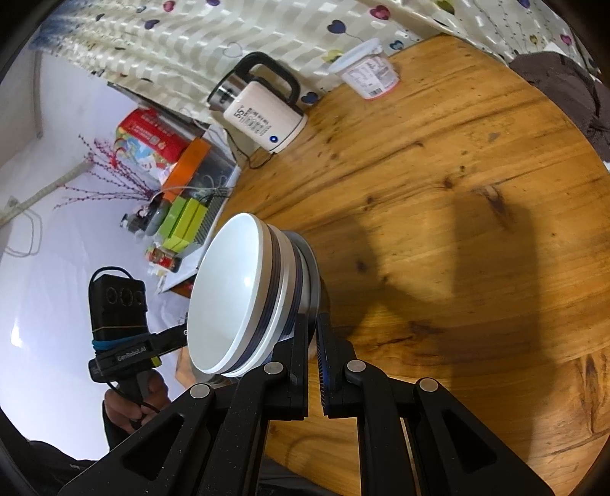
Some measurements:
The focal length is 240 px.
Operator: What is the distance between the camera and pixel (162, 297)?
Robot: It's roughly 1.161 m from the lens.
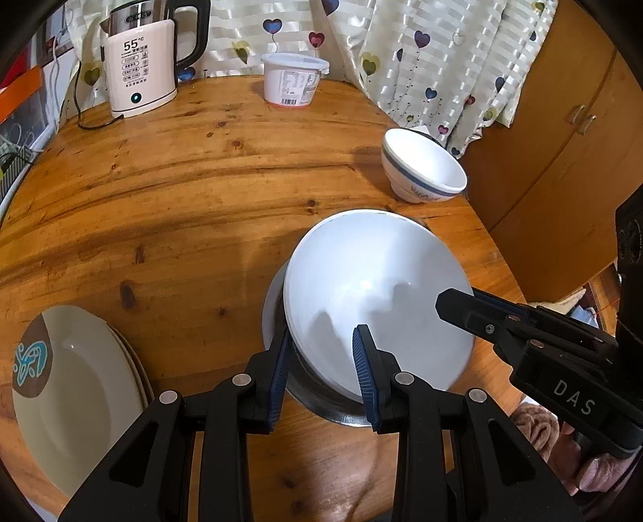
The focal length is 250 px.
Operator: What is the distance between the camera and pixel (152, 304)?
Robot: It's roughly 0.159 m from the lens.
